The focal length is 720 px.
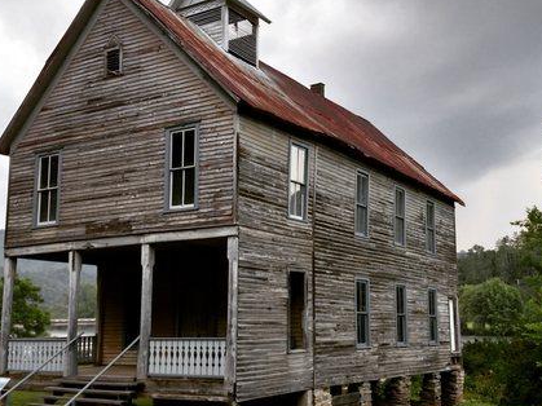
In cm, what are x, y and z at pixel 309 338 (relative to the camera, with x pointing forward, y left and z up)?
(1874, -100, -349)

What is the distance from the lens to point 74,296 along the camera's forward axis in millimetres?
18248

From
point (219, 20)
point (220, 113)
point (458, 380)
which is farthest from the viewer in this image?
point (458, 380)

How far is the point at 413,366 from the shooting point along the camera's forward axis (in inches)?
980

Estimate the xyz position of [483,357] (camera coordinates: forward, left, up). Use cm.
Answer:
(3759, -1079, -788)

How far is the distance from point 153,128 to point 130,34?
9.11 feet

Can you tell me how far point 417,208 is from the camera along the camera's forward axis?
26.5m

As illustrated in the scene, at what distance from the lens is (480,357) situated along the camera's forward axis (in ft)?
123

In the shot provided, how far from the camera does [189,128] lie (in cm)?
1739

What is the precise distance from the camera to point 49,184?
19.6m

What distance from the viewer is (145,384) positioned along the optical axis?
1633 centimetres

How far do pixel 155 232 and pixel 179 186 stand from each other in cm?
123

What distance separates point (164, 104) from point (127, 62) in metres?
1.87

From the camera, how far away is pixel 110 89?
62.0ft

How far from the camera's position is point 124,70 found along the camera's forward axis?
18707mm

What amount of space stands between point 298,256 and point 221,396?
14.5 ft

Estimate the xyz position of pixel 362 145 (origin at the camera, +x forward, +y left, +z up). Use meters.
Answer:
(23.53, -2.94, 1.85)

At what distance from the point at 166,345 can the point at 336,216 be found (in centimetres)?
660

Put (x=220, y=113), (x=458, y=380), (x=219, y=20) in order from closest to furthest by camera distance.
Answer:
(x=220, y=113) → (x=219, y=20) → (x=458, y=380)

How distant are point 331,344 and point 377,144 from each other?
10.5m

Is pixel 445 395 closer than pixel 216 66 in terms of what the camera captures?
No

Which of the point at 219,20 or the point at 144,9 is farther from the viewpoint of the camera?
the point at 219,20
